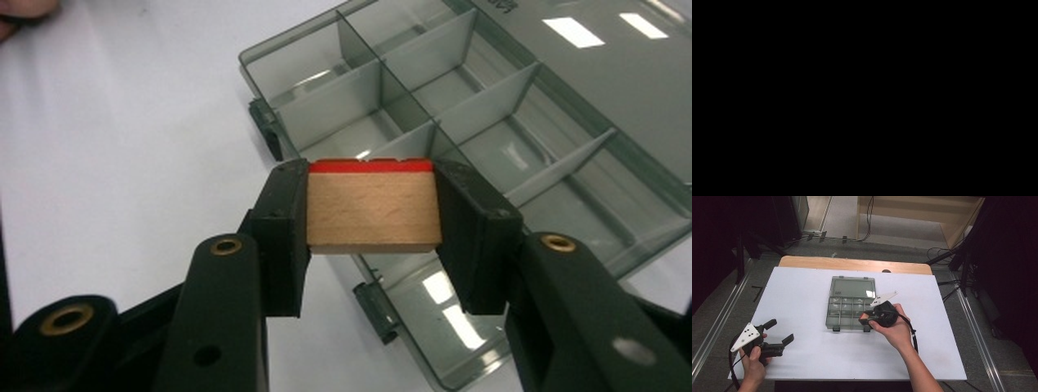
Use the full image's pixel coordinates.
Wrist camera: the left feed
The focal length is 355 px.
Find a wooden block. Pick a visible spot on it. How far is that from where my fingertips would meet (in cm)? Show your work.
Where the fingertips would meet: at (374, 222), depth ≈ 11.2 cm
Wooden block: at (372, 211), depth ≈ 9.6 cm
Forward = object depth − fingertip depth = 9.6 − 11.2 = -1.6 cm
Right of the fingertips ≈ -0.1 cm
Down from the fingertips ≈ -0.4 cm
Total distance = √(forward² + right² + down²) = √((-1.6)² + (-0.1)² + (-0.4)²) = 1.7 cm
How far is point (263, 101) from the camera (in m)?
0.184
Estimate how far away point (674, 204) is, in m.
0.145
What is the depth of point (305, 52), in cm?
21.7
